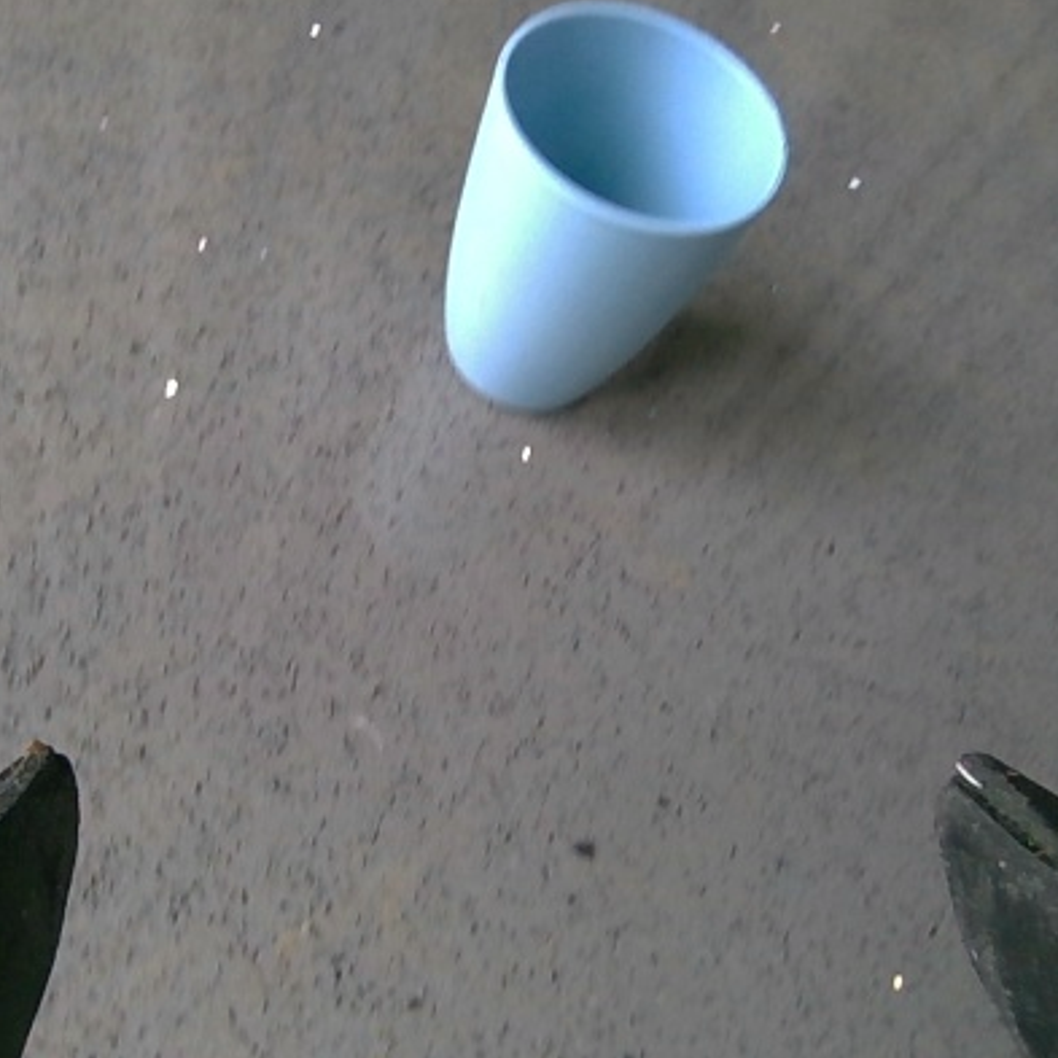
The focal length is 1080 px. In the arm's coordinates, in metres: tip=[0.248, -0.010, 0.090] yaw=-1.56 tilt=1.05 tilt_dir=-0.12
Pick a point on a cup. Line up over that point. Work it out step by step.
Cup: pixel (631, 152)
Spot straight below the gripper: (249, 1009)
Offset right in the image: about 0.082 m
Offset up in the image: about 0.227 m
Image right, in the arm's axes = (cos(yaw), sin(yaw)) = (cos(-1.56), sin(-1.56)) = (0.011, -1.000)
Image up, in the arm's axes = (-sin(yaw), cos(yaw)) = (1.000, 0.011)
Move = offset right * image right + offset up * image up = 0.082 * (0.011, -1.000) + 0.227 * (1.000, 0.011) = (0.228, -0.080) m
New position = tip + move = (0.248, -0.010) + (0.228, -0.080) = (0.476, -0.090) m
Length of the move = sqrt(0.228^2 + (-0.080)^2) = 0.242 m
Lined up to begin with (within 0.02 m)? 0.242 >= 0.02, so no
